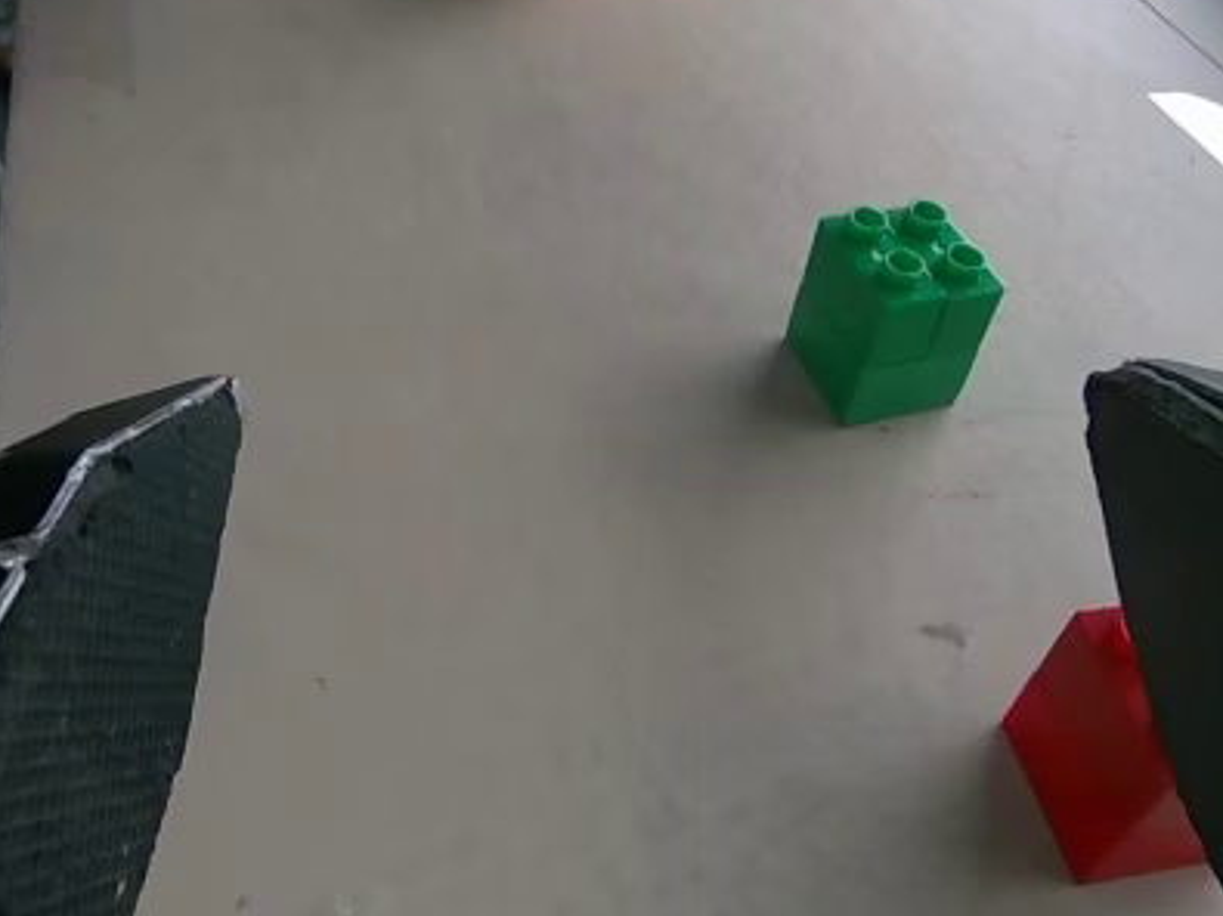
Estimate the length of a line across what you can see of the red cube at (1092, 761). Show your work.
True size ≈ 3.7 cm
Endpoints: (1053, 645), (1130, 874)
Size in pixels = √((1130 − 1053)² + (874 − 645)²) = 242 px
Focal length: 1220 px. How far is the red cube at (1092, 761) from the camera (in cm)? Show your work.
Distance from the camera = focal length × true size ÷ size in pixels = 1220 × 3.7 ÷ 242 = 18.7 cm
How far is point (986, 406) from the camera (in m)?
0.280
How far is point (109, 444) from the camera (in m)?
0.079
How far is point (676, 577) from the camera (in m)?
0.239
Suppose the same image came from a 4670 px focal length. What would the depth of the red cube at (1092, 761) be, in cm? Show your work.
Distance from the camera = focal length × true size ÷ size in pixels = 4670 × 3.7 ÷ 242 = 71.4 cm
